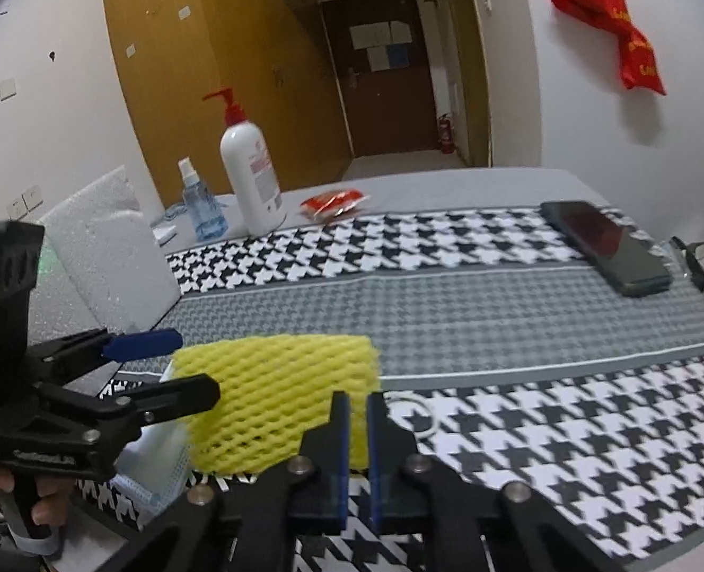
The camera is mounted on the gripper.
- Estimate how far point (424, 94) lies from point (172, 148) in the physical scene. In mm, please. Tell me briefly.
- A straight line from point (172, 148) to point (424, 94) would be 2890 millimetres long.
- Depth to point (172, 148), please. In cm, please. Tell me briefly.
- Looking through the camera, point (172, 148) is about 136.0 centimetres away.
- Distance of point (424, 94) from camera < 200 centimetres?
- No.
